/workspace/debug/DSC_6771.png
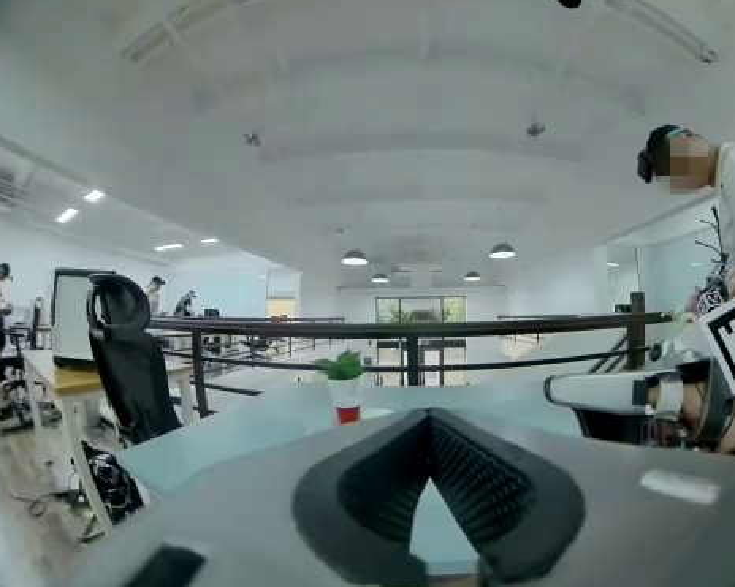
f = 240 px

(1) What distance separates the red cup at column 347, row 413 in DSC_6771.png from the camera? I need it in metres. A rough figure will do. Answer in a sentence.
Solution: The camera sees the red cup at column 347, row 413 in DSC_6771.png at a depth of 0.6 m.
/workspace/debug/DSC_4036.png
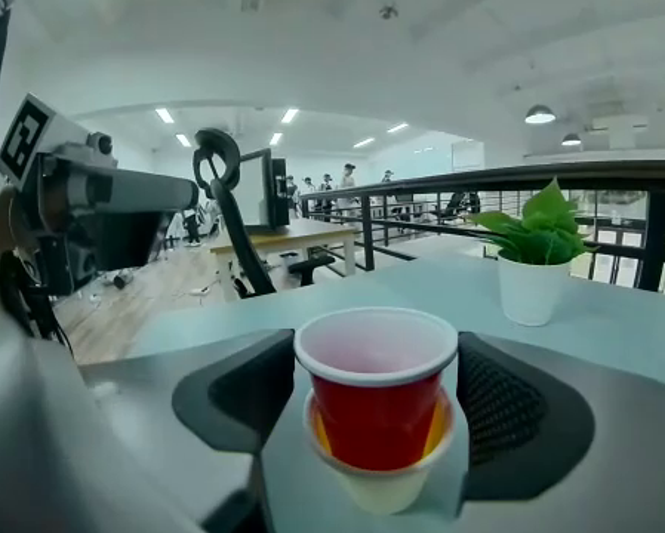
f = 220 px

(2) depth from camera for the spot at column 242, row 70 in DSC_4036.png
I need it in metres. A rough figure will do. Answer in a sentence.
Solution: The distance between the lens and the spot at column 242, row 70 in DSC_4036.png is 2.0 m.
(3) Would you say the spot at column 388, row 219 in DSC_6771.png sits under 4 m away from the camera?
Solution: No
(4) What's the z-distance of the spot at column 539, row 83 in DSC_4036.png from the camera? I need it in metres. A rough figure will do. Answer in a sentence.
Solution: The depth at the spot at column 539, row 83 in DSC_4036.png is 2.2 m.
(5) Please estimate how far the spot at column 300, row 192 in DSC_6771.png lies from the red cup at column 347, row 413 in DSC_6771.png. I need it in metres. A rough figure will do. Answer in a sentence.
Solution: Measured point to point, the spot at column 300, row 192 in DSC_6771.png and the red cup at column 347, row 413 in DSC_6771.png are 5.0 m apart.
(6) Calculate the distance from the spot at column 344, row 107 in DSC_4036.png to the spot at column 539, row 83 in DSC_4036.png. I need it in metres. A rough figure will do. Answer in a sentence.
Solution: The spot at column 539, row 83 in DSC_4036.png lies at a distance from the spot at column 344, row 107 in DSC_4036.png of about 4.0 m.
